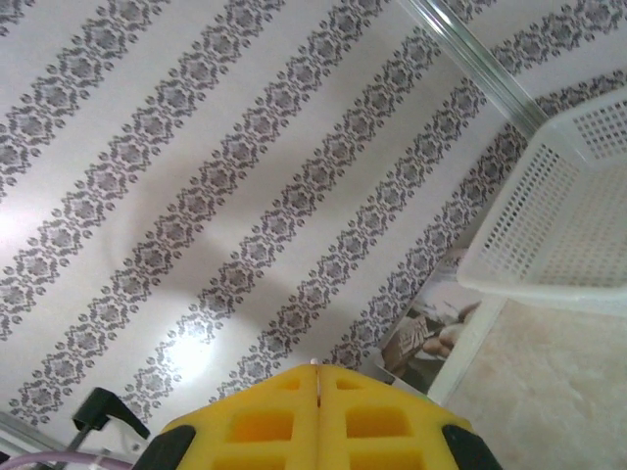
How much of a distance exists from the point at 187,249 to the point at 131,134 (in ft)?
0.686

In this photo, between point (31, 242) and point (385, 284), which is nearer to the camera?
point (31, 242)

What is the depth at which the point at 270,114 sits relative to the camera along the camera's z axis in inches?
26.56

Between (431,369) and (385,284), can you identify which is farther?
(385,284)

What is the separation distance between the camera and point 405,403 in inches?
2.79

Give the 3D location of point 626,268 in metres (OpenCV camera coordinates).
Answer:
(0.385, 0.037, 0.470)

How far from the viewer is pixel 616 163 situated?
59.5cm

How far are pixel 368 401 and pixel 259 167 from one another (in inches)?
25.09

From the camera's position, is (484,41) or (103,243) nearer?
(103,243)

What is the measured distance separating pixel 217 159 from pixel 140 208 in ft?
0.503

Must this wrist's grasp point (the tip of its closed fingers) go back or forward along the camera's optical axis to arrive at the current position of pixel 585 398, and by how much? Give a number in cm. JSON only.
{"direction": "forward", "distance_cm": 32.8}

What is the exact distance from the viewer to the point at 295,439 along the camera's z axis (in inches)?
2.39

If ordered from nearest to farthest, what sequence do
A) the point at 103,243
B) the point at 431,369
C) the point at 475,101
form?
the point at 431,369 < the point at 103,243 < the point at 475,101

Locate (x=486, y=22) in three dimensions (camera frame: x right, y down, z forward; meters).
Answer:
(0.299, -0.377, 0.661)

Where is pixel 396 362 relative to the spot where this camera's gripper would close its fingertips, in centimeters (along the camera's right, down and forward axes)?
(14.2, 17.9, 57.2)

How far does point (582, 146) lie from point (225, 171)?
0.596 metres

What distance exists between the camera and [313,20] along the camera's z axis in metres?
0.672

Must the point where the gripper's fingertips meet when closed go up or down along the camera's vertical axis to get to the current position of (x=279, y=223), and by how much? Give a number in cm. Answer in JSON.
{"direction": "up", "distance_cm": 6.3}

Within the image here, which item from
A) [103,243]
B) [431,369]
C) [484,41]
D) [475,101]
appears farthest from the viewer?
[475,101]

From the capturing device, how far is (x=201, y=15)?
631 mm

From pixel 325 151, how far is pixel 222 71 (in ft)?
0.726

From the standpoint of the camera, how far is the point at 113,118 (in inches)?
24.39

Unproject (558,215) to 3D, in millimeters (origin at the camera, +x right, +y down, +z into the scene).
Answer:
(393, -37, 613)

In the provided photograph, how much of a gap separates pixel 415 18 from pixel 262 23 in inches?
11.25

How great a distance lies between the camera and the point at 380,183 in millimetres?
733

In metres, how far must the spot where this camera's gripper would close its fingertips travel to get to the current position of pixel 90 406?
0.315

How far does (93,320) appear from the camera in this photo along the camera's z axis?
0.648 meters
